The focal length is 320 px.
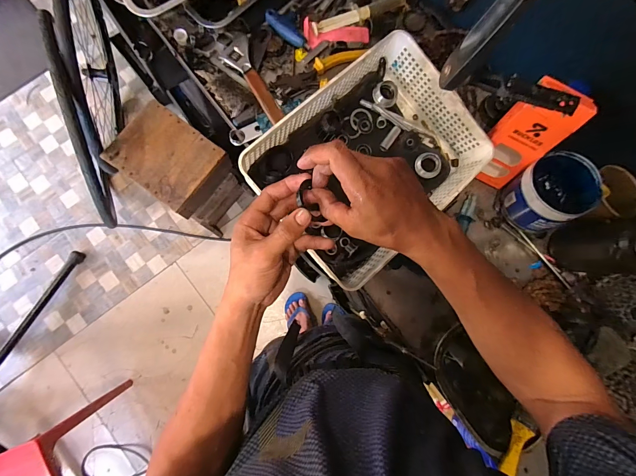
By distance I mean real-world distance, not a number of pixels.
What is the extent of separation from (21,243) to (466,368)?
1.734m

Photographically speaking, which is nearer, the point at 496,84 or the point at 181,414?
the point at 496,84

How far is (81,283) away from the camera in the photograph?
52.81 inches

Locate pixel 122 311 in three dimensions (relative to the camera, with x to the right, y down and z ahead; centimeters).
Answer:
(-82.2, 30.8, 134.2)

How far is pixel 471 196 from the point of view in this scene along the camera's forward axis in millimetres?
567

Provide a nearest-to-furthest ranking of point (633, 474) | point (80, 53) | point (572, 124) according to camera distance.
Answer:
point (633, 474)
point (572, 124)
point (80, 53)

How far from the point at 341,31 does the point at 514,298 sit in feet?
1.757

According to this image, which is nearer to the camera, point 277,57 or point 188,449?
point 188,449

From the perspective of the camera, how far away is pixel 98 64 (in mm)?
1128

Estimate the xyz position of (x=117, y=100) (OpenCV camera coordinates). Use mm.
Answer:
(-871, -598, 1388)

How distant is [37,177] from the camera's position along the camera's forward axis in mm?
1405

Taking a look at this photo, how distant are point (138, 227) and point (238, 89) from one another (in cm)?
106.1

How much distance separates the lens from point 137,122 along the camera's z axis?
1035mm

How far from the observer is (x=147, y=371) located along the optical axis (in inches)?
53.32

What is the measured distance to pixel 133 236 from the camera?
55.11 inches

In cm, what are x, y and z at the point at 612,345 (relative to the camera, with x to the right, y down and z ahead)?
(47.9, 17.5, 51.9)

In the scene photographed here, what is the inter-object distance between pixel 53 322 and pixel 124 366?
335mm

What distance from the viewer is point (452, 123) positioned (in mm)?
527

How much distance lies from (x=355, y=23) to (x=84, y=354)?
1.551 metres

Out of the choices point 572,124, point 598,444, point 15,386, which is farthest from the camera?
point 15,386

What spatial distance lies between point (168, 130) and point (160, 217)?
499 mm

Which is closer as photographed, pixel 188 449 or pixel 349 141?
pixel 188 449

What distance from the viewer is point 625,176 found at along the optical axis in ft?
1.557
